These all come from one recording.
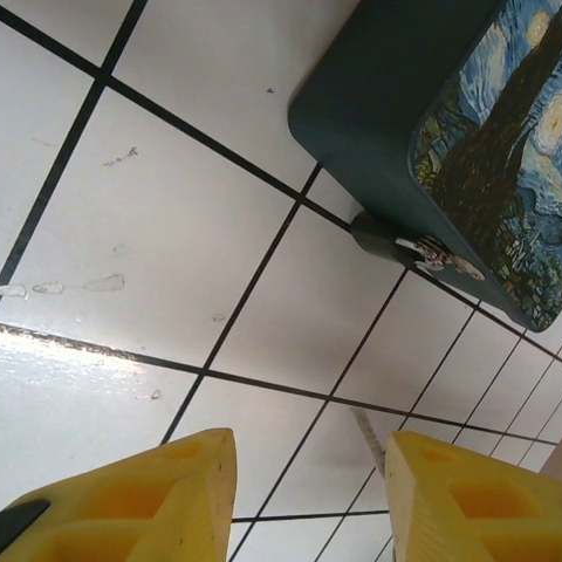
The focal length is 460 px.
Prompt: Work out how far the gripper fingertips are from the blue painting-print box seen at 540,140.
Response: ~154 millimetres

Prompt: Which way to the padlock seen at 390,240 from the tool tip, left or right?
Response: right

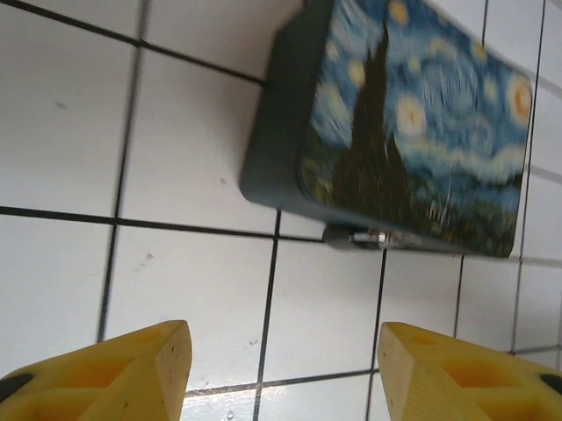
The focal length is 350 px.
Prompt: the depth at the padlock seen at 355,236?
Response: ~225 millimetres

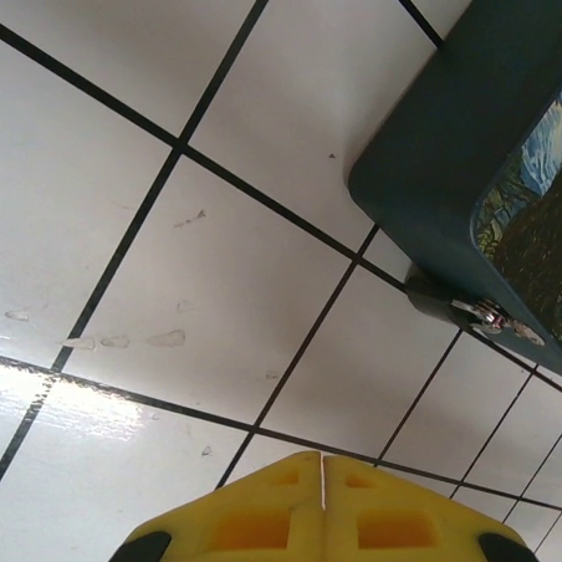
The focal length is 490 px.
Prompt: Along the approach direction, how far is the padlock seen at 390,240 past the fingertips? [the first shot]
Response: ~147 millimetres

